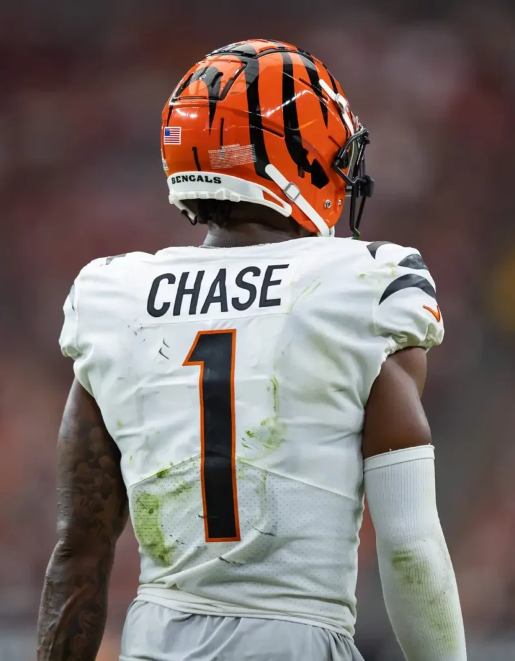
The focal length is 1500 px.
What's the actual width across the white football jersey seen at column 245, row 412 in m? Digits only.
0.51
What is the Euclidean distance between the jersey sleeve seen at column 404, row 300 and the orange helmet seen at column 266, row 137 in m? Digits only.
0.35
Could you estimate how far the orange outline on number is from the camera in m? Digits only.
2.06
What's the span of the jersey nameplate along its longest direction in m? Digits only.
0.20
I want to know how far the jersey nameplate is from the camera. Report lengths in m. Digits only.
2.13
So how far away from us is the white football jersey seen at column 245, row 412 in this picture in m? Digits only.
2.06
